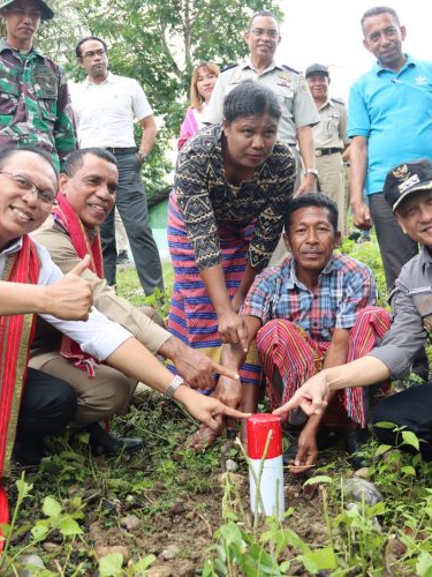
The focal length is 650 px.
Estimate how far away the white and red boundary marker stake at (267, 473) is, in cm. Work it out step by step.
Edge pixels: (262, 413), (267, 516)
Physical size ≈ 37.8 cm
Size in the image = √((267 − 262)² + (516 − 413)²) = 103 px
Depth = focal length × physical size ÷ size in the image = 650 × 37.8 ÷ 103 = 238.5 cm
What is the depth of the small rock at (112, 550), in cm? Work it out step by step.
Edge pixels: (93, 551), (129, 554)
Physical size ≈ 13.4 cm
Size in the image = √((129 − 93)² + (554 − 551)²) = 36 px
Depth = focal length × physical size ÷ size in the image = 650 × 13.4 ÷ 36 = 241.9 cm
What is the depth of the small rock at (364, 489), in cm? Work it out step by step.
Edge pixels: (342, 488), (382, 496)
Physical size ≈ 17.3 cm
Size in the image = √((382 − 342)² + (496 − 488)²) = 41 px
Depth = focal length × physical size ÷ size in the image = 650 × 17.3 ÷ 41 = 274.3 cm
